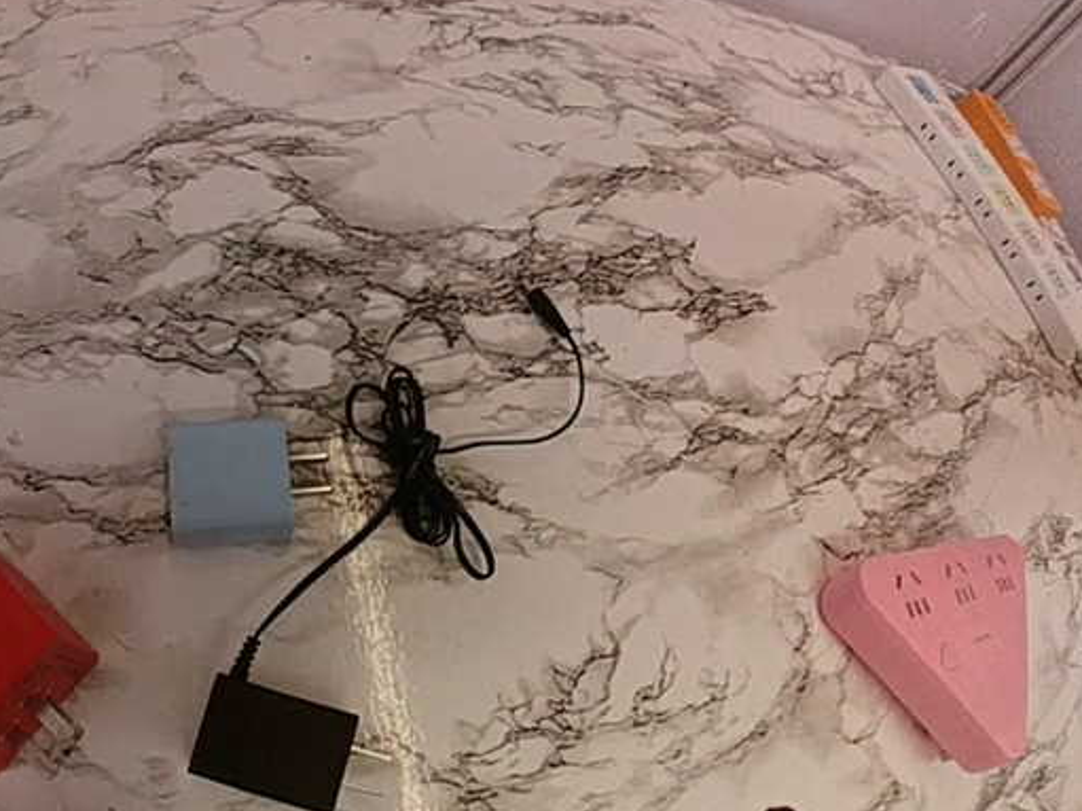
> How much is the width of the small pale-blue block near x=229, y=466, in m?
Approx. 0.041m.
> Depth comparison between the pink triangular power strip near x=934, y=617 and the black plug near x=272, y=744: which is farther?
The pink triangular power strip.
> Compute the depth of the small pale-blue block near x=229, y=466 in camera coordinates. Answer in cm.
Approx. 23.6cm.
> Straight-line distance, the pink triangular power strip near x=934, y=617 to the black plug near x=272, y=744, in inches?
Approx. 11.5in.
